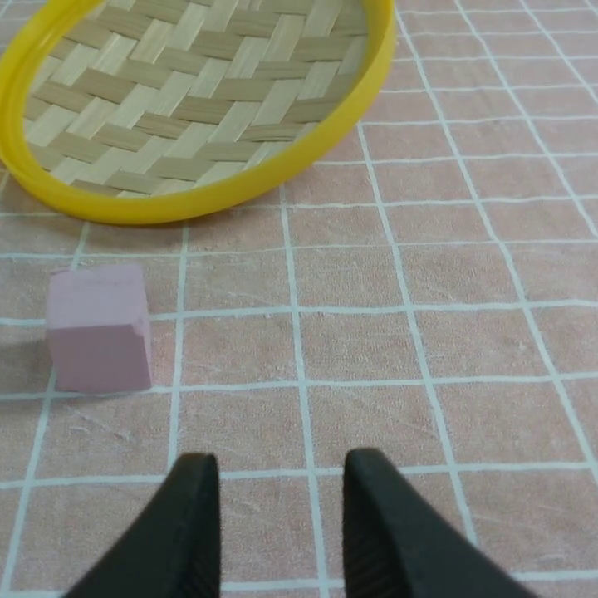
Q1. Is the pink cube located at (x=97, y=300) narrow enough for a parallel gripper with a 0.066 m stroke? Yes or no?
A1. yes

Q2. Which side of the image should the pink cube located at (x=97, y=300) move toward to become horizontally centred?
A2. right

